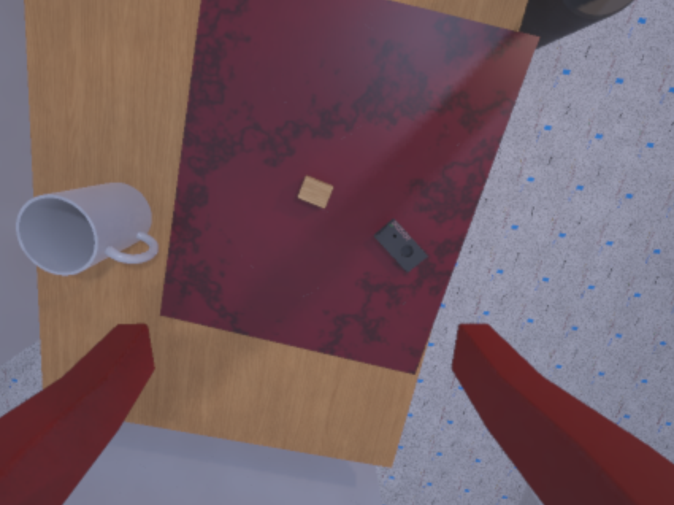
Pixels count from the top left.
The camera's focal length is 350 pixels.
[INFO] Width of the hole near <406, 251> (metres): 0.017 metres
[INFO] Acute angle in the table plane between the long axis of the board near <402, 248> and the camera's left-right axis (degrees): 48°
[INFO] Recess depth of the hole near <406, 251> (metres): 0.008 metres
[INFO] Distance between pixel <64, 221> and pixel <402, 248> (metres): 0.411 metres
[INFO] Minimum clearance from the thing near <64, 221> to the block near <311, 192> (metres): 0.180 metres
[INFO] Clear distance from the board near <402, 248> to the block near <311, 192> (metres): 0.074 metres
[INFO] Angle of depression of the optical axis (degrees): 73°
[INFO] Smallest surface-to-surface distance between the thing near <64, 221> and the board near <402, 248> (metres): 0.266 metres
